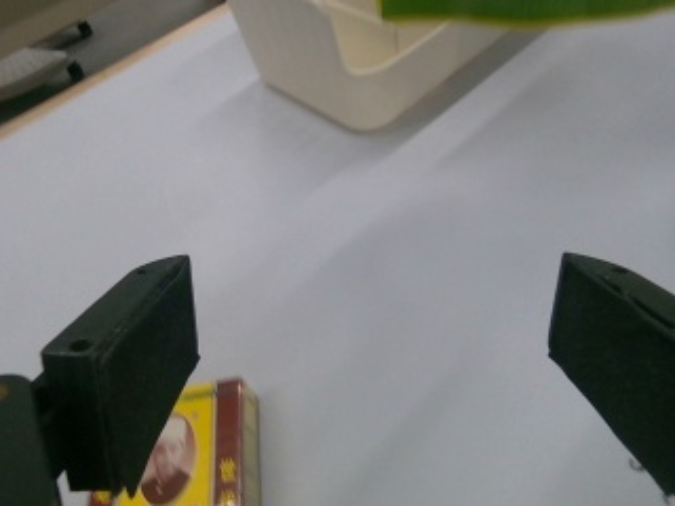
The photo places pixel x=193, y=89 at a depth of 0.36 m.
Pixel x=72, y=266 sits 0.27 m from the camera.
The offset in depth of pixel x=260, y=102 relative to pixel x=313, y=433 is 0.15 m.
Of pixel x=108, y=376 and pixel x=7, y=70, the more distant from the viewpoint is pixel x=7, y=70.
Pixel x=239, y=197 appears at a camera distance of 0.28 m.
In the real scene, pixel x=313, y=433 and pixel x=239, y=197 are separated by 0.15 m, point to point.
A straight line from pixel x=108, y=376 to pixel x=260, y=102 would be 0.30 m long.
